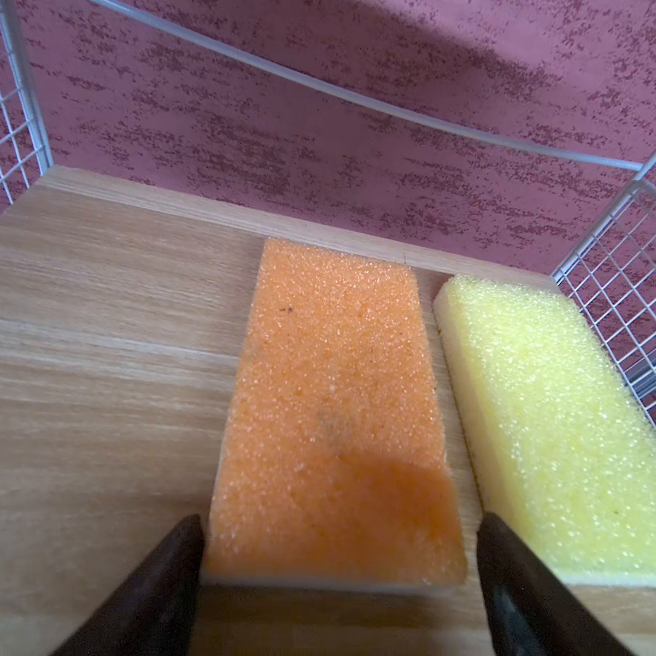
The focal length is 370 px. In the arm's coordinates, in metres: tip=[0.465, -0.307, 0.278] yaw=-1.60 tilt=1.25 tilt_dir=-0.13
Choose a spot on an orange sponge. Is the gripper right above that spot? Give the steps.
Orange sponge: pixel (334, 497)
Where the gripper would land: (336, 539)
Gap right in the image ≈ -0.001 m
Gap up in the image ≈ 0.009 m
Image right, in the arm's axes = (cos(yaw), sin(yaw)) = (cos(-1.60), sin(-1.60)) = (-0.029, -1.000)
Image up, in the arm's axes = (-sin(yaw), cos(yaw)) = (1.000, -0.029)
Move = gap right * image right + gap up * image up = -0.001 * (-0.029, -1.000) + 0.009 * (1.000, -0.029) = (0.009, 0.001) m
New position = tip + move = (0.465, -0.307) + (0.009, 0.001) = (0.474, -0.306) m
Length of the move = sqrt(0.009^2 + 0.001^2) = 0.009 m
Lined up (within 0.02 m)? 0.009 < 0.02, so yes
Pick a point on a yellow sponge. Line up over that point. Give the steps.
Yellow sponge: pixel (578, 474)
Where the gripper would land: (336, 539)
Gap right in the image ≈ 0.081 m
Gap up in the image ≈ 0.022 m
Image right, in the arm's axes = (cos(yaw), sin(yaw)) = (cos(-1.60), sin(-1.60)) = (-0.029, -1.000)
Image up, in the arm's axes = (-sin(yaw), cos(yaw)) = (1.000, -0.029)
Move = gap right * image right + gap up * image up = 0.081 * (-0.029, -1.000) + 0.022 * (1.000, -0.029) = (0.020, -0.082) m
New position = tip + move = (0.465, -0.307) + (0.020, -0.082) = (0.485, -0.389) m
Length of the move = sqrt(0.020^2 + (-0.082)^2) = 0.084 m
Already lined up (within 0.02 m)? 0.084 >= 0.02, so no
